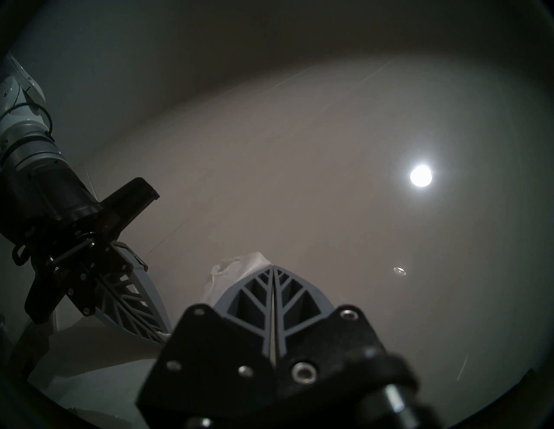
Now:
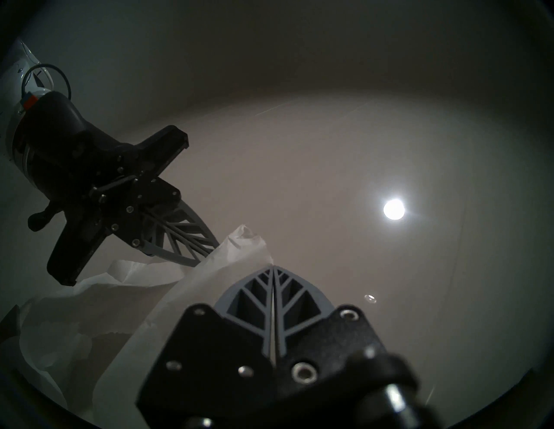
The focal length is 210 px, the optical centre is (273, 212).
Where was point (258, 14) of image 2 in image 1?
out of view
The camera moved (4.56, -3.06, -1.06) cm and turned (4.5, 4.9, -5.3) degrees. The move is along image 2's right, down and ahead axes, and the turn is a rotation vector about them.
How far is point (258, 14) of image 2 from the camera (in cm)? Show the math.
In image 1: out of view, so can't triangulate
Estimated depth ≈ 114.1 cm
